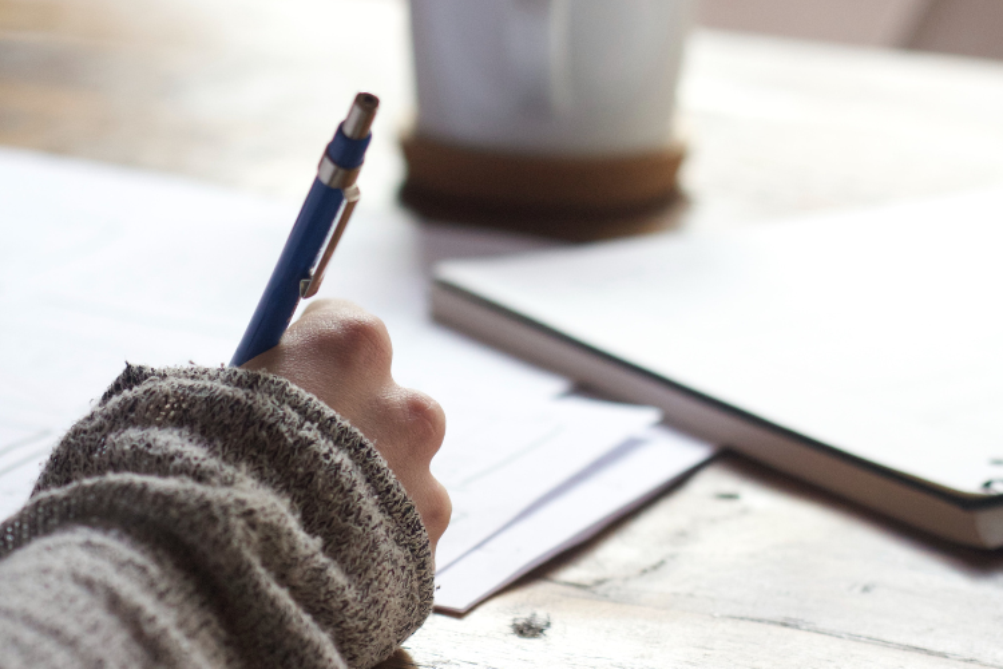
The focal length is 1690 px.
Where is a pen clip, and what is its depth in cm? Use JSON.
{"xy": [329, 248], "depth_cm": 50.0}
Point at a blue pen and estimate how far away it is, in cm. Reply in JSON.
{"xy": [312, 232], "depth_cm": 49.3}
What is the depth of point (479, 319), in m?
0.701
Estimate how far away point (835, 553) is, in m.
0.535
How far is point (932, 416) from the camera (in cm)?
57.5
